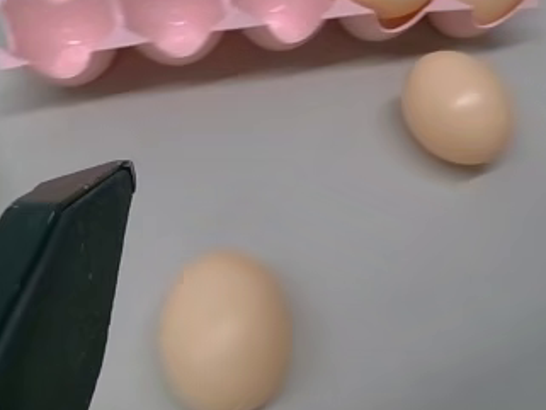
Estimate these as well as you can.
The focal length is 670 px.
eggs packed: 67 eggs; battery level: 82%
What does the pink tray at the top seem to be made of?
Thin molded plastic

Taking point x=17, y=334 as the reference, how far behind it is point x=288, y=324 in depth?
Something like 132 millimeters.

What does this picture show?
It shows two loose light brown eggs on a grey surface beside a pink egg carton, with a dark gripper finger at the left.

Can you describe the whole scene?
Two light brown eggs lie on a plain grey surface, one near the bottom and one toward the upper right. A pink egg carton runs along the top edge, with eggs in some of its cups on the right. A dark gripper finger reaches in from the left.

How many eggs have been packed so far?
67 eggs

